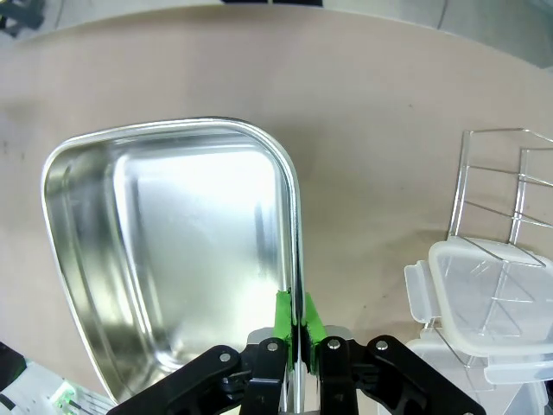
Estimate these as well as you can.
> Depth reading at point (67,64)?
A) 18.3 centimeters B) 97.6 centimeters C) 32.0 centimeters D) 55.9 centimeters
C
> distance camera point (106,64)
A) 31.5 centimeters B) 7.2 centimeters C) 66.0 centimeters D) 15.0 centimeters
A
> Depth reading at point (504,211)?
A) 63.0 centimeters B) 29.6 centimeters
B
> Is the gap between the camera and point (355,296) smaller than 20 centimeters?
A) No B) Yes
A
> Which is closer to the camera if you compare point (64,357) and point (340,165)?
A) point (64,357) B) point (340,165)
B
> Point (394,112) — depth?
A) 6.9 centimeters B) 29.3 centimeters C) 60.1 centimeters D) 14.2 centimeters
B
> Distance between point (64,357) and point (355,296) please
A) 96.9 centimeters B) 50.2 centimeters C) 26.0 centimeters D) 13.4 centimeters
B
